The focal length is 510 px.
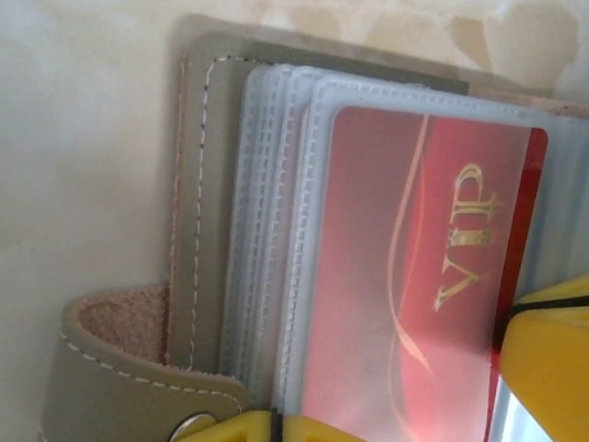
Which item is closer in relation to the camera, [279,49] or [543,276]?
[279,49]

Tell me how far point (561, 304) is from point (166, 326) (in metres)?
0.082

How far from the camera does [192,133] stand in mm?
83

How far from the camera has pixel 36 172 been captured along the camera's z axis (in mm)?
74

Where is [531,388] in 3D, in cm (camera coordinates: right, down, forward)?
(4.8, 3.4, 10.2)

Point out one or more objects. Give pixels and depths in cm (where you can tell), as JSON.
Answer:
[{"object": "clear sleeve", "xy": [423, 277]}, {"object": "snap strap", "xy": [115, 387], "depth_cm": 7.0}]

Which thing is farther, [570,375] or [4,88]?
[570,375]

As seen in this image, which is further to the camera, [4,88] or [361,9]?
[361,9]

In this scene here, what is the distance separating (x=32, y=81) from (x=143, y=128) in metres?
0.017

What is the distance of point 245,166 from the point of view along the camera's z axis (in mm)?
83

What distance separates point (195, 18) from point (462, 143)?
0.174 feet

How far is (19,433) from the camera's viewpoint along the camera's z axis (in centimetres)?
7.8

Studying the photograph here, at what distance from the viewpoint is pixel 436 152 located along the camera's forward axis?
9.5 cm

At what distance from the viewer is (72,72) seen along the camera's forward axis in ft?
0.244

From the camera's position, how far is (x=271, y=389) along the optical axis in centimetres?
8.8

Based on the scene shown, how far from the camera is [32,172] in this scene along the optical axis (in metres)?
0.074

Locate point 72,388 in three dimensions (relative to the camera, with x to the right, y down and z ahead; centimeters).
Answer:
(-3.2, 2.4, 7.0)
